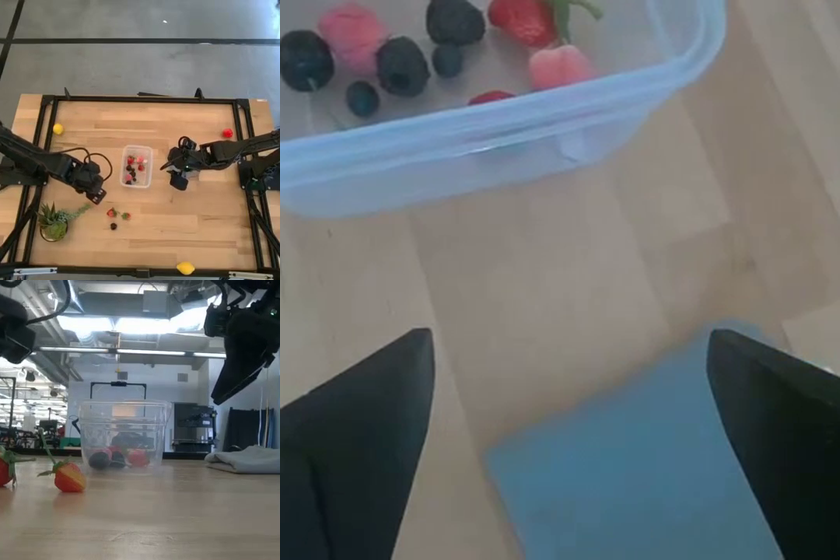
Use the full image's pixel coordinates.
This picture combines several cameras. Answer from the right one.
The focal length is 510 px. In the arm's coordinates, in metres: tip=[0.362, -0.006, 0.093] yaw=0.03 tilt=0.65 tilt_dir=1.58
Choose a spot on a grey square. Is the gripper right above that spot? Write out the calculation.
Grey square: pixel (652, 465)
Where the gripper would land: (548, 395)
Offset right in the picture ≈ 0.037 m
Offset up in the picture ≈ -0.025 m
Picture right, in the arm's axes = (cos(yaw), sin(yaw)) = (cos(0.03), sin(0.03)) = (1.000, 0.030)
Picture up, in the arm's axes = (-sin(yaw), cos(yaw)) = (-0.030, 1.000)
Move = offset right × picture right + offset up × picture up = 0.037 × (1.000, 0.030) + (-0.025) × (-0.030, 1.000) = (0.038, -0.024) m
Goal = tip + move = (0.362, -0.006) + (0.038, -0.024) = (0.400, -0.030) m
Length of the move = √(0.038² + (-0.024)²) = 0.045 m
Lined up (within 0.02 m)? 0.045 ≥ 0.02, so no
